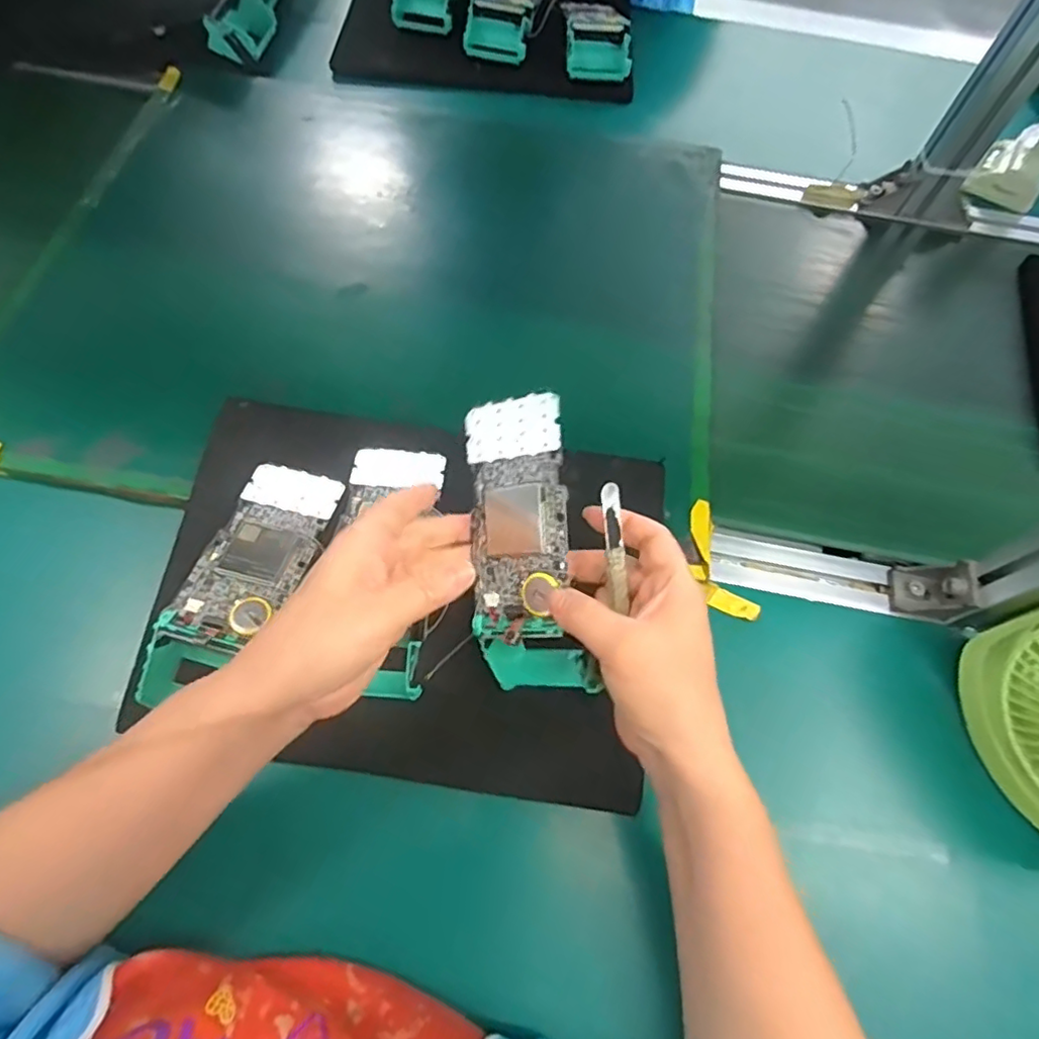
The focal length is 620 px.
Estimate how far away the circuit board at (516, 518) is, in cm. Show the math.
Endpoints: (507, 399), (521, 638)
True size ≈ 14.1 cm
Size in the image = √((521 − 507)² + (638 − 399)²) = 239 px
Depth = focal length × true size / size in the image = 620 × 14.1 / 239 = 36.6 cm
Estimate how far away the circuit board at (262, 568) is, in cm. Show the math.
Endpoints: (310, 473), (196, 643)
True size ≈ 13.6 cm
Size in the image = √((310 − 196)² + (643 − 473)²) = 205 px
Depth = focal length × true size / size in the image = 620 × 13.6 / 205 = 41.1 cm
